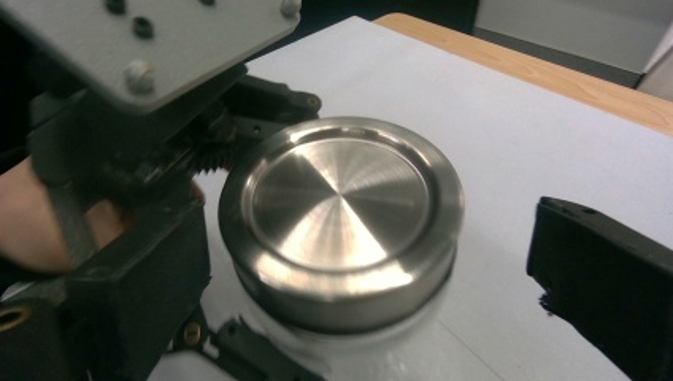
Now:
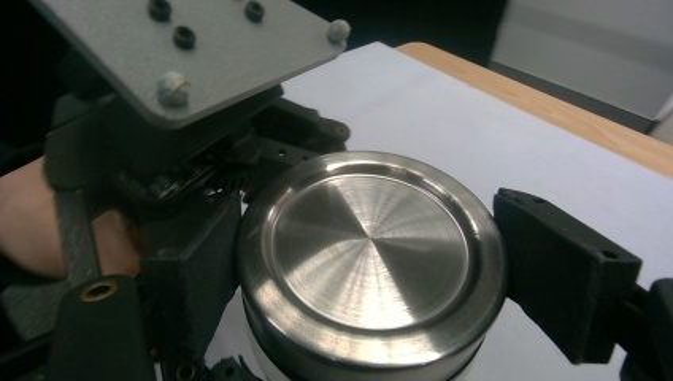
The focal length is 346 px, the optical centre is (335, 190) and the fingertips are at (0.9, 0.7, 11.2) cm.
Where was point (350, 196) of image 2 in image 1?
[319, 160]
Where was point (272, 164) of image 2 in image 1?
[247, 140]
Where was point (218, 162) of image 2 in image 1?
[195, 144]
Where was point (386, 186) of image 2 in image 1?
[351, 147]
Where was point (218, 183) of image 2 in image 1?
[199, 163]
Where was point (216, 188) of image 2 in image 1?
[199, 168]
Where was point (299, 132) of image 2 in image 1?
[271, 107]
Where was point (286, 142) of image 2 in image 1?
[260, 118]
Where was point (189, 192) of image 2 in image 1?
[173, 175]
